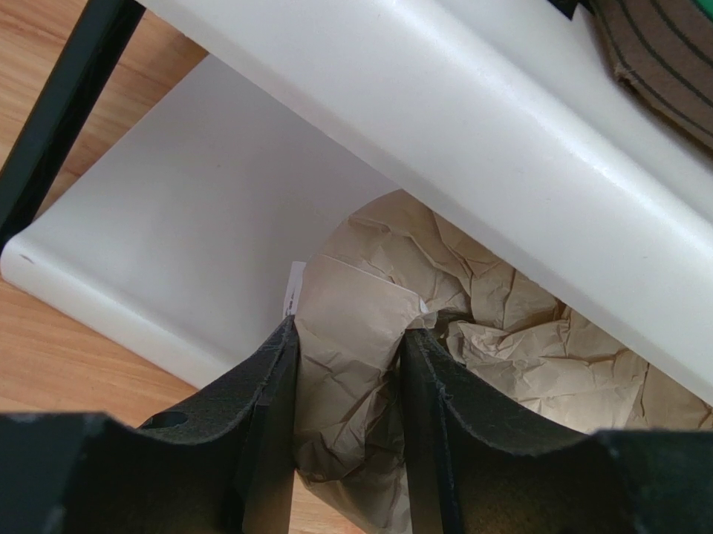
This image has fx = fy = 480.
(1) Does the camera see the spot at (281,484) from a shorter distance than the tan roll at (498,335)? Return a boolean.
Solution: True
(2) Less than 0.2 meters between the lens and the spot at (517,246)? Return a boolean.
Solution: True
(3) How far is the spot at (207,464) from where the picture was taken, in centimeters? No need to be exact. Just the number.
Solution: 5
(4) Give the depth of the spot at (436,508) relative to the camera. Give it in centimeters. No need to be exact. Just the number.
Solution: 9
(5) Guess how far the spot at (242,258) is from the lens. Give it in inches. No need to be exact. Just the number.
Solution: 11
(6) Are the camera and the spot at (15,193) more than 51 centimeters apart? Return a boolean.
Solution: False
